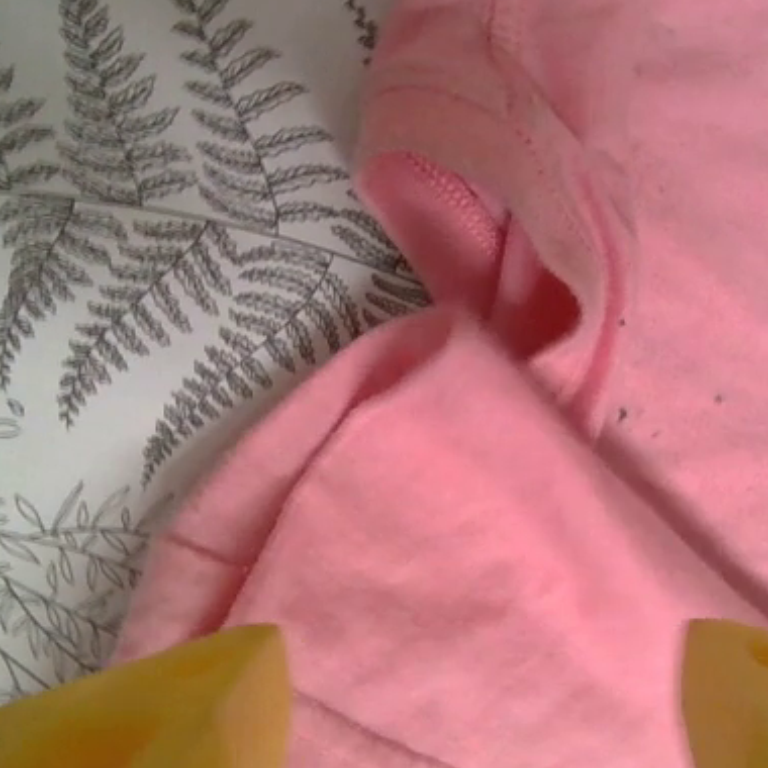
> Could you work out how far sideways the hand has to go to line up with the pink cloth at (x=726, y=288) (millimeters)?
right 61 mm
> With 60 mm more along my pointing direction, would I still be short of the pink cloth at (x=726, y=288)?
yes
